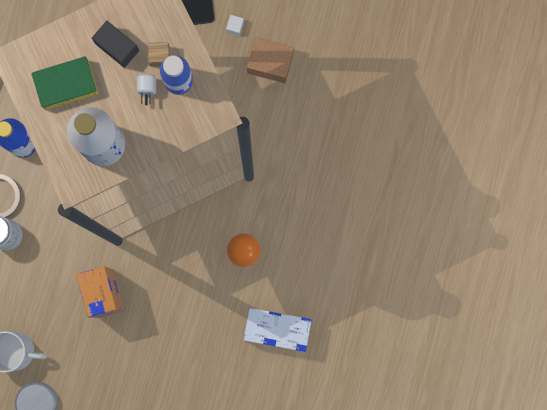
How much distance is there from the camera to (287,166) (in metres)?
2.614

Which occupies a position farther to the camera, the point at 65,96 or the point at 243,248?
the point at 243,248

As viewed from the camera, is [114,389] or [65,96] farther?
[114,389]

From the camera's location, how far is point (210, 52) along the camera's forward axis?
8.655ft

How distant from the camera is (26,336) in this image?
8.382 feet

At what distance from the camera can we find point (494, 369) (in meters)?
2.572

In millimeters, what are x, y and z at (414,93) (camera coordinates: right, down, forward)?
(308, -243, 2631)

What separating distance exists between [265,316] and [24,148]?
61.3cm

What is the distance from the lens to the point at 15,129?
8.062 ft

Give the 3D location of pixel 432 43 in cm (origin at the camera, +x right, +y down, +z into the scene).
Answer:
(34.8, -35.4, 264.3)

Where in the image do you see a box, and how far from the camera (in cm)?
(277,330), 250.3 cm

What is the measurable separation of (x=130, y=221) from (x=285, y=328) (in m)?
0.407

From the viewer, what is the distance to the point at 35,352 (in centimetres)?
254.6

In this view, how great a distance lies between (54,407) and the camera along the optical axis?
2.527 m

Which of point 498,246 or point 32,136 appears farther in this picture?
point 498,246

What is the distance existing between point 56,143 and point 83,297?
0.567 metres

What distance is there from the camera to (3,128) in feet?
7.960

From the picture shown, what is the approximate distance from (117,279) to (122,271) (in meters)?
0.021
